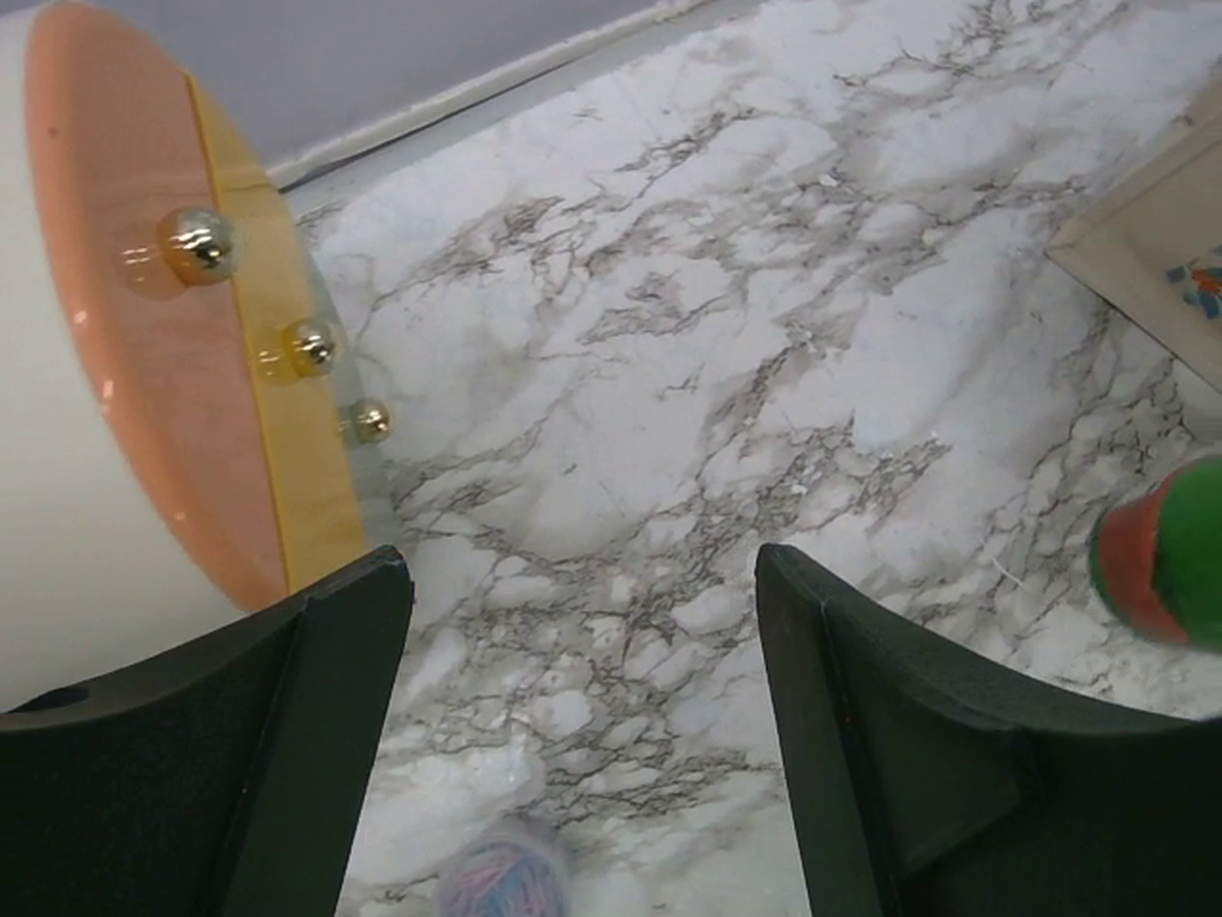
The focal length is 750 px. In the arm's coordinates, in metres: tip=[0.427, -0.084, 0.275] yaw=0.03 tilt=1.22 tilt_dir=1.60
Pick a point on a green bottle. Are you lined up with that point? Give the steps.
Green bottle: at (1156, 545)
Going straight down, the gripper lands at: (607, 670)
Error right in the image ≈ 0.181 m
Error up in the image ≈ 0.023 m
Image right, in the arm's axes = (cos(yaw), sin(yaw)) = (cos(0.03), sin(0.03)) = (1.000, 0.030)
Image up, in the arm's axes = (-sin(yaw), cos(yaw)) = (-0.030, 1.000)
Move = error right * image right + error up * image up = 0.181 * (1.000, 0.030) + 0.023 * (-0.030, 1.000) = (0.180, 0.028) m
Target = tip + move = (0.427, -0.084) + (0.180, 0.028) = (0.607, -0.056) m
Length of the move = sqrt(0.180^2 + 0.028^2) = 0.182 m
Lined up (within 0.02 m)? 0.182 >= 0.02, so no
